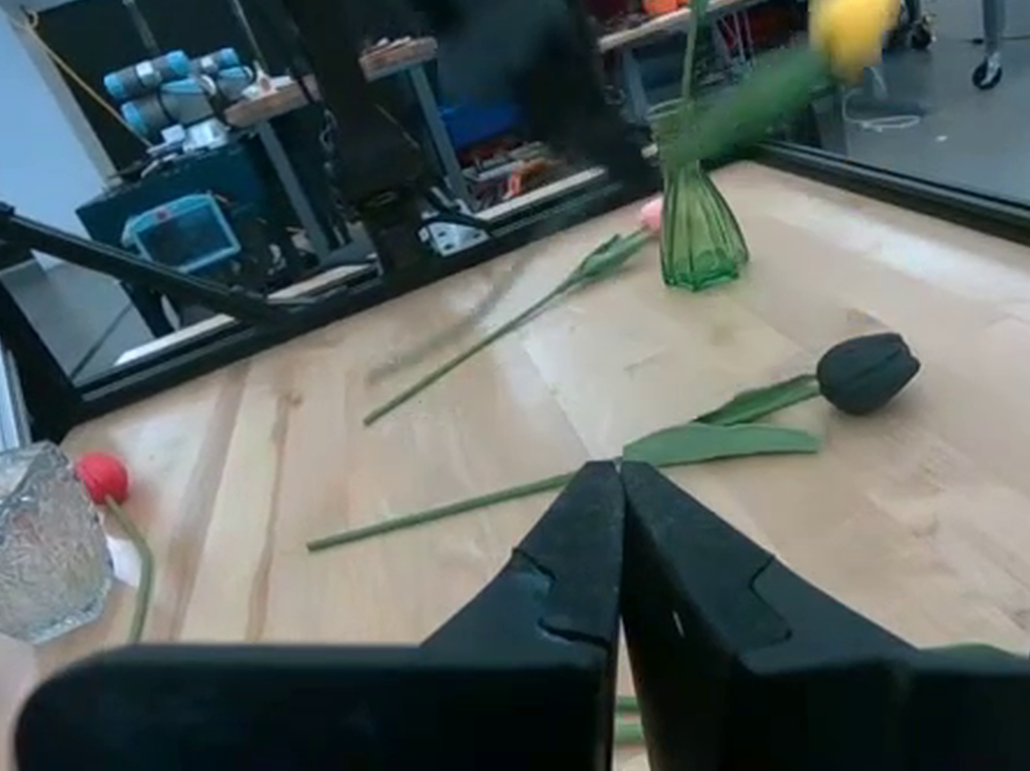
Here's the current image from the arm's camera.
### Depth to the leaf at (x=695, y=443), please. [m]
0.382 m from the camera.

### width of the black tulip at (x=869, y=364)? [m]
Around 0.043 m across.

